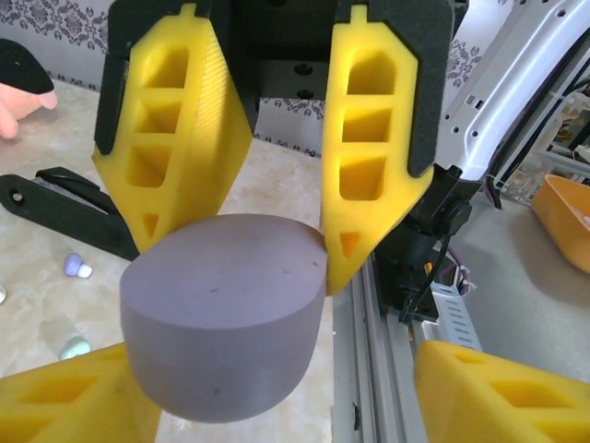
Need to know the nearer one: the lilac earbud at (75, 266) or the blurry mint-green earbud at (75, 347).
The blurry mint-green earbud

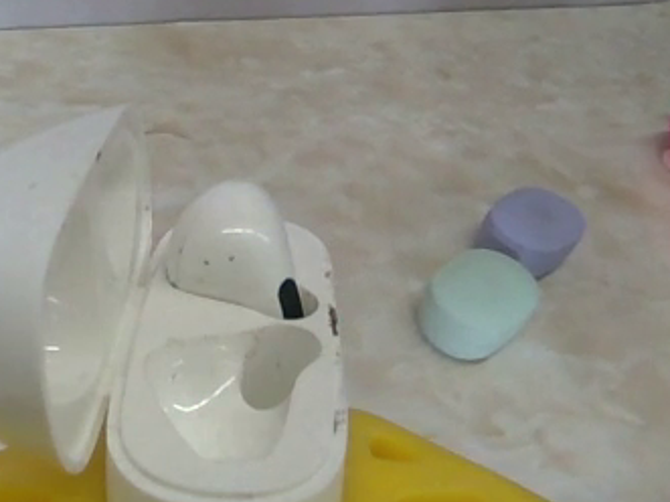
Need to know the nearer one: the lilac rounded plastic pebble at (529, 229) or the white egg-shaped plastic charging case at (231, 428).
The white egg-shaped plastic charging case

